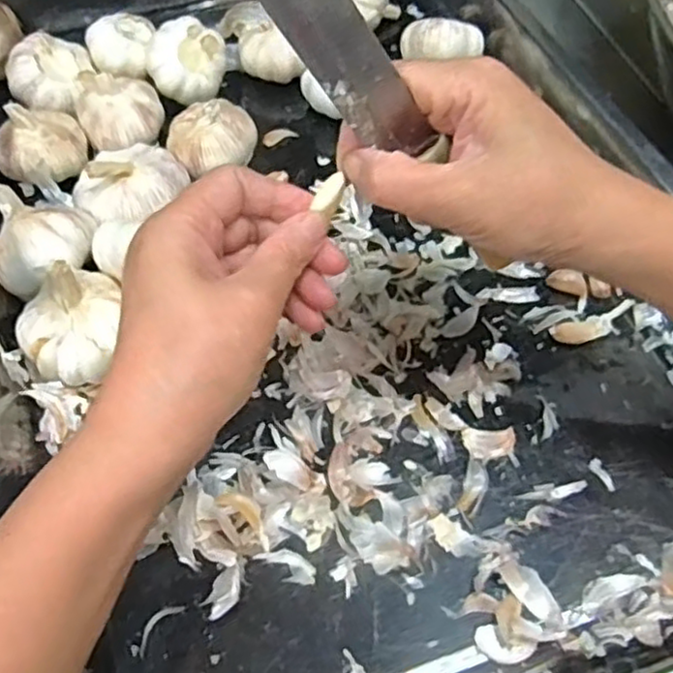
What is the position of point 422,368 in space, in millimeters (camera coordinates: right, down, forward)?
(46, 17, 374)

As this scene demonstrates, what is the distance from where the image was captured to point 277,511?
33.1 centimetres

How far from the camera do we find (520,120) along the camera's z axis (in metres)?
0.26

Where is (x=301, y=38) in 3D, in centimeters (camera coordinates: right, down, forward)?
(-1.2, -10.3, 23.4)

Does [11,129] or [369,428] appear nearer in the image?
[369,428]

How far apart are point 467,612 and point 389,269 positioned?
191 mm

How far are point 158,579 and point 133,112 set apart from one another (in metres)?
0.30

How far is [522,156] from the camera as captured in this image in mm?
253

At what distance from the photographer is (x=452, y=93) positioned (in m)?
0.26

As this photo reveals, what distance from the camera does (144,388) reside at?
232 mm

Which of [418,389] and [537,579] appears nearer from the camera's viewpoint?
[537,579]

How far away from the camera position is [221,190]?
27.0 centimetres

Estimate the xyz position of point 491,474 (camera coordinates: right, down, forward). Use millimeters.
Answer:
(76, 68, 345)

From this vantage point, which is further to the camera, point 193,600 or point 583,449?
point 583,449

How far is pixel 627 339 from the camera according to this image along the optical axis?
15.02 inches

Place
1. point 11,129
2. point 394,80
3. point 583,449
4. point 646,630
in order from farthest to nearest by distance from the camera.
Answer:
point 11,129 > point 583,449 > point 646,630 > point 394,80

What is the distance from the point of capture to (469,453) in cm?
35.0

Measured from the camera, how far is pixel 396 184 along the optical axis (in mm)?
261

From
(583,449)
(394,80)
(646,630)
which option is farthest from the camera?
(583,449)

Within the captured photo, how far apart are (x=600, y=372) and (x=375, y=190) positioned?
0.18 metres

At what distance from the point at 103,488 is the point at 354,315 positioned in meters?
0.20

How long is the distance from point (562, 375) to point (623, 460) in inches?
2.05

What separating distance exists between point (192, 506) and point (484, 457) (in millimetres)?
145
